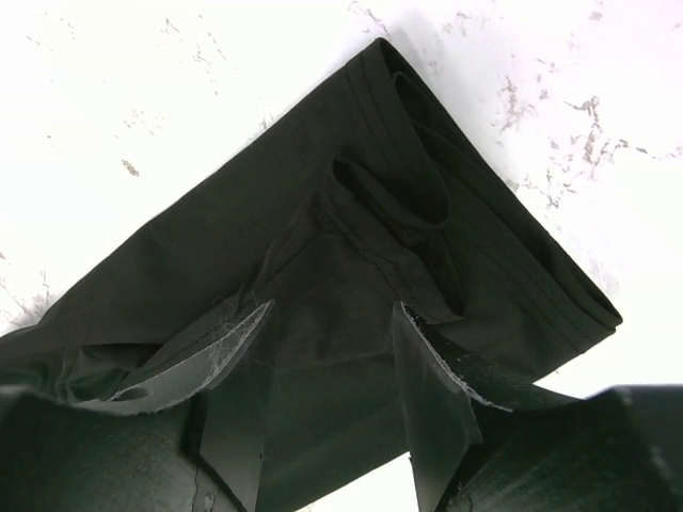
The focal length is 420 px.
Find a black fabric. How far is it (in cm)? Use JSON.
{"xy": [361, 207], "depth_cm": 16.5}
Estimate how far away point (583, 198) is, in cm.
16.2
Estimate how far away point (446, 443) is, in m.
0.077
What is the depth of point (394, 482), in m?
0.220
